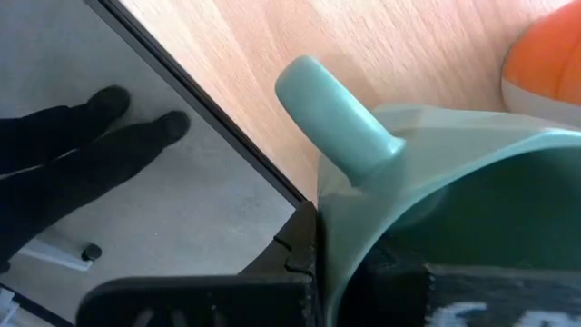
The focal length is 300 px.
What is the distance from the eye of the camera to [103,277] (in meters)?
1.285

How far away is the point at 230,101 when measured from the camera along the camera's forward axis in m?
0.164

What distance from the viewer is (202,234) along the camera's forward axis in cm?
119.8

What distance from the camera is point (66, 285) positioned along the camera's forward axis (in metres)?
1.285

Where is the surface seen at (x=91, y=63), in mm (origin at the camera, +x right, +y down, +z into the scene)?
(-651, -320, 929)

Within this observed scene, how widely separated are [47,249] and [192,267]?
57.4 centimetres

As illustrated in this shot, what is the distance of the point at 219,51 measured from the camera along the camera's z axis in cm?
15.5

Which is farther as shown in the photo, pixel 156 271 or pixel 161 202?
pixel 156 271

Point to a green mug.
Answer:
[436,200]

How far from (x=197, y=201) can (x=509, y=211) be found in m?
1.127

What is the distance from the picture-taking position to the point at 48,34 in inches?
35.18

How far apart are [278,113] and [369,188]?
0.352 ft

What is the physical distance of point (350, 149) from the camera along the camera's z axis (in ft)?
0.236

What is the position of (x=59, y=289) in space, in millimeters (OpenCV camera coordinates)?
(-1042, 550, 1288)

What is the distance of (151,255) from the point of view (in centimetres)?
124.3

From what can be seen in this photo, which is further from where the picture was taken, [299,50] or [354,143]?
[299,50]

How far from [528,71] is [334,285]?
0.471ft

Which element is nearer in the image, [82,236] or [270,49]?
[270,49]
